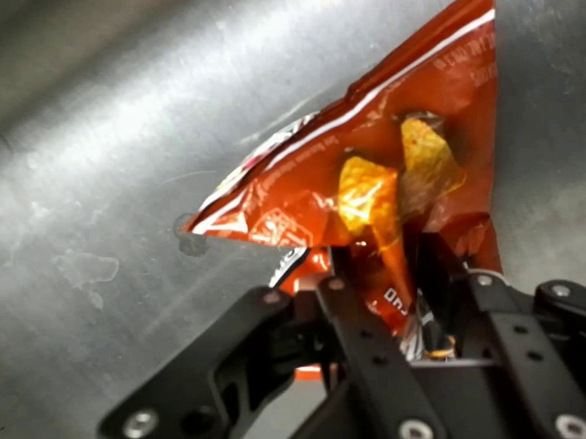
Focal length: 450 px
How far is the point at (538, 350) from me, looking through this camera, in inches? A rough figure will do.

3

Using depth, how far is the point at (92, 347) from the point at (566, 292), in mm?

246

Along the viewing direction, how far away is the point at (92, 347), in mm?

263

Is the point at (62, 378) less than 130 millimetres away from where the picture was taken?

Nope.

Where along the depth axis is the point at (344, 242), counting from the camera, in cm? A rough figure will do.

14

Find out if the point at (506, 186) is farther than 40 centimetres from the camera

Nope.

